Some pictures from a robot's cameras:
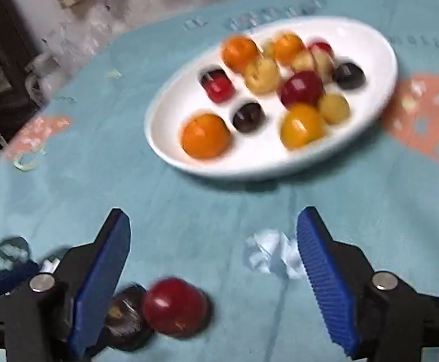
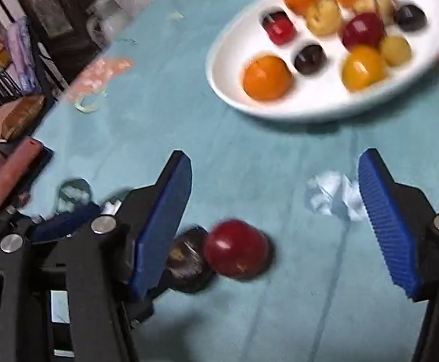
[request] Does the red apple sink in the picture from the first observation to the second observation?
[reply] no
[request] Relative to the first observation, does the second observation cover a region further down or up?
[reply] down
